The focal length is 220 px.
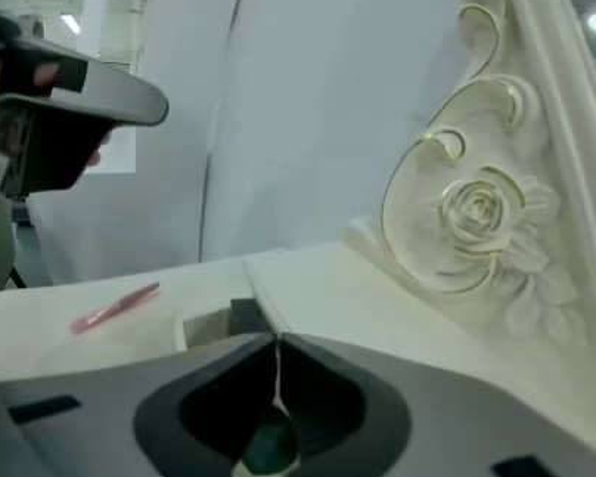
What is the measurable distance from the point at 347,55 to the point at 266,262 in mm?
318

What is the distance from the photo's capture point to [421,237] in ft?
0.625

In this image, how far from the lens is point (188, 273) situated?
275 millimetres

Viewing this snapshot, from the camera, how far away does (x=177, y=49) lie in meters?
0.461

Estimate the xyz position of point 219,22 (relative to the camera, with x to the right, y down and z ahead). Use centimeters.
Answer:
(-22.9, -66.0, 47.8)

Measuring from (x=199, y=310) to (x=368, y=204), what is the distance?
0.780 feet

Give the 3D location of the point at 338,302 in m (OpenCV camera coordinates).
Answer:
(0.032, 0.050, 0.174)

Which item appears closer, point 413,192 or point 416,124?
point 413,192

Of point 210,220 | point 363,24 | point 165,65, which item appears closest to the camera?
point 363,24

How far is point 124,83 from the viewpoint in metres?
0.091

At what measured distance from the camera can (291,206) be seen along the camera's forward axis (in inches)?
16.17

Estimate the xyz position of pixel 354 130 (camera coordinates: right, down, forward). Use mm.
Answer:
(81, -149, 287)

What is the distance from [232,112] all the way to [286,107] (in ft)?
0.841

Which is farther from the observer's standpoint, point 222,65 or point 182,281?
point 222,65

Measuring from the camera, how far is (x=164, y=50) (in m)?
0.441

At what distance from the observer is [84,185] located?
477mm

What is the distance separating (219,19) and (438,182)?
0.774 m

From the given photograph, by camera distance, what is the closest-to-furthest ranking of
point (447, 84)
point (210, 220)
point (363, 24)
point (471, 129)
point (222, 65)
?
point (471, 129)
point (447, 84)
point (363, 24)
point (222, 65)
point (210, 220)

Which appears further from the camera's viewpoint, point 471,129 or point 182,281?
point 182,281

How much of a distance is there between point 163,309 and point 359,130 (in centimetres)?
33.2

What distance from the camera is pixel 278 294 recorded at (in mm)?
164

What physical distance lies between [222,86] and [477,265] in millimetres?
771

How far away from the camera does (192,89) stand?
54.9 cm
